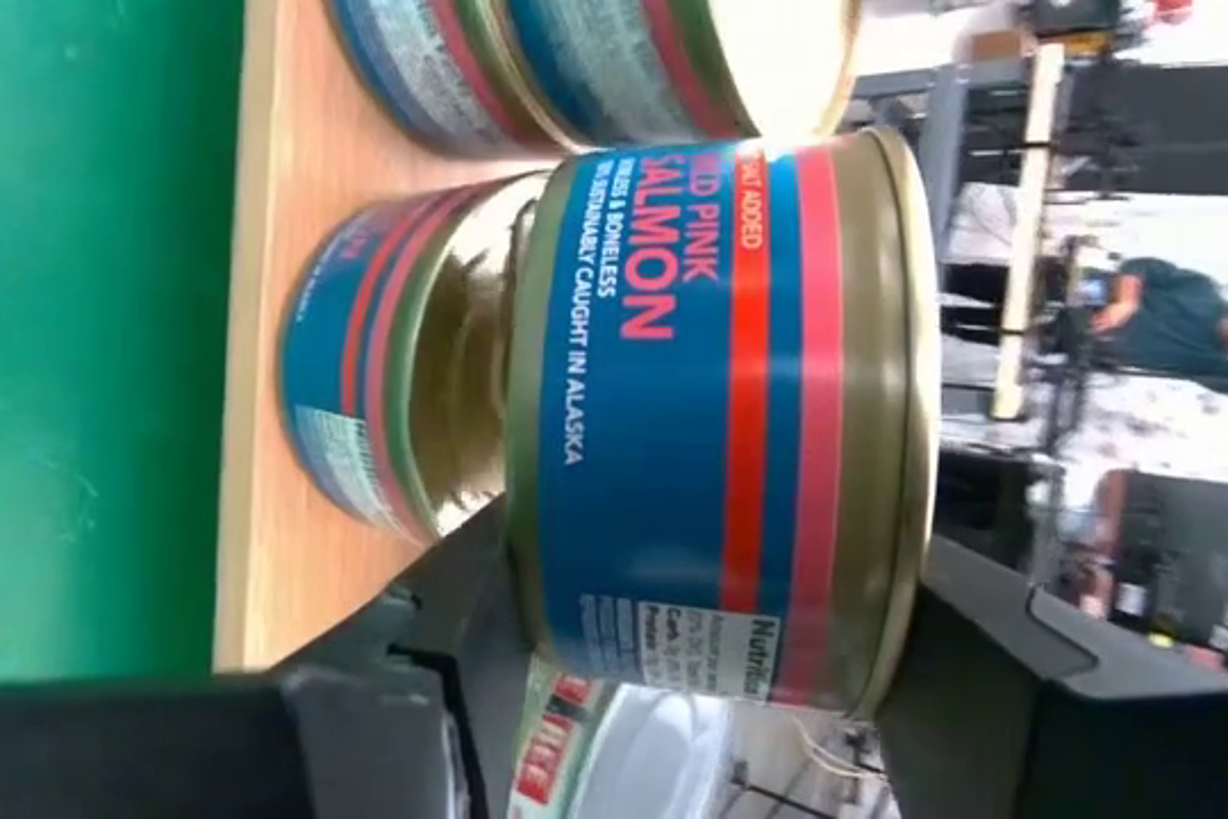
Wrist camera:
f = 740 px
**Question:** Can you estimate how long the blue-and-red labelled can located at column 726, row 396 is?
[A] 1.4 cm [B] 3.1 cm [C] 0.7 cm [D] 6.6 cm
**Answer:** D

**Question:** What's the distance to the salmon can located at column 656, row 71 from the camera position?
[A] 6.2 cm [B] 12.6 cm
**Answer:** B

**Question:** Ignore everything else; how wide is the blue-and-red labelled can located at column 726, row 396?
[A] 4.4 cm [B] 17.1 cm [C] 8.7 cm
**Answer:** A

